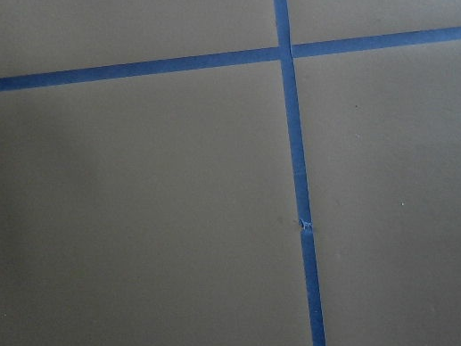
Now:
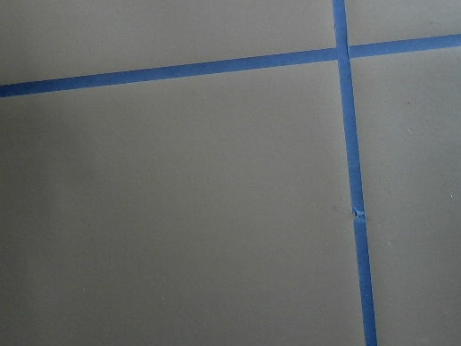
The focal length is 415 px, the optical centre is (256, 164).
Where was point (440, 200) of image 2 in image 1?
[391, 208]
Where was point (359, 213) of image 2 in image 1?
[306, 224]
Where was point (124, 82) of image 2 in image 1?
[44, 85]
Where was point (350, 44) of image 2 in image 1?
[293, 42]
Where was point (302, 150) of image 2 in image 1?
[244, 157]
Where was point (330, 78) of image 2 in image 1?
[272, 79]
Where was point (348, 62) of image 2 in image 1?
[291, 62]
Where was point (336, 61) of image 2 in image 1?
[278, 61]
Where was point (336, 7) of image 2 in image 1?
[278, 3]
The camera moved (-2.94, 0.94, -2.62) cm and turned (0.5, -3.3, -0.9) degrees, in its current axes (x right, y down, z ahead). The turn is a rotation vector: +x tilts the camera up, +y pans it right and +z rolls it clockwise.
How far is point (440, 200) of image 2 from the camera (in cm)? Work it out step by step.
Match in image 1: (391, 208)
Lens distortion: small
Corrected for the turn = (391, 208) rotated by (-0.5, 3.3, 0.9) degrees = (417, 215)
Disparity in x = 417 - 440 = -23 px
Pixels from centre = 417 - 256 = 161 px
Depth = (focal length · move right - pixels from centre · move ahead) / disparity = (415 · (-2.94) - 161 · (-2.62)) / (-23) = (-1220.1 - (-421.82)) / (-23) = -798.28 / (-23) = 34.7 cm
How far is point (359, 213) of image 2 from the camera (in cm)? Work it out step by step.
Match in image 1: (306, 224)
Lens distortion: small
Corrected for the turn = (306, 224) rotated by (-0.5, 3.3, 0.9) degrees = (330, 229)
Disparity in x = 330 - 359 = -29 px
Pixels from centre = 330 - 256 = 74 px
Depth = (focal length · move right - pixels from centre · move ahead) / disparity = (415 · (-2.94) - 74 · (-2.62)) / (-29) = (-1220.1 - (-193.88)) / (-29) = -1026.22 / (-29) = 35.4 cm
